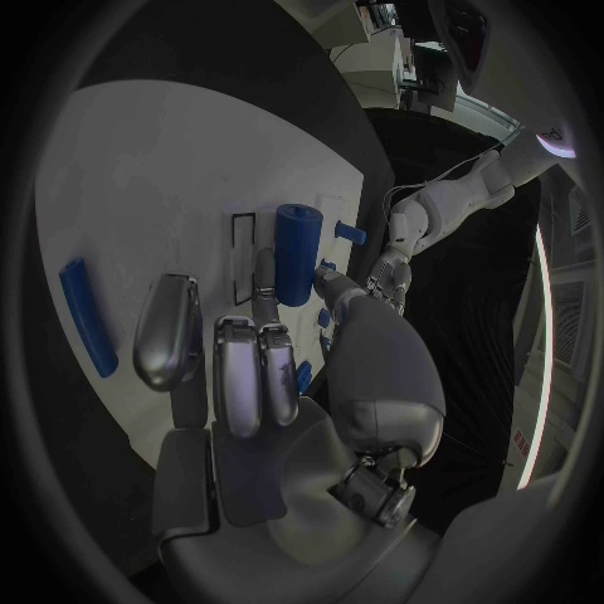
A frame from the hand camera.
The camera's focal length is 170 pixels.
Of the spot at <308, 170> and the spot at <271, 117>, the more distant from the viewpoint is the spot at <308, 170>.
Relative to the camera, the spot at <340, 230> sits at a depth of 22.9 centimeters.
The depth of the spot at <167, 206> is 7.4 centimeters.
In this photo, of the spot at <361, 164> and the spot at <214, 227>, the one closer to the camera is the spot at <214, 227>.
The spot at <247, 178> appears at a camera distance of 10.9 centimeters.
The vector from the spot at <167, 206> to the spot at <214, 227> has a length of 3.3 centimeters.
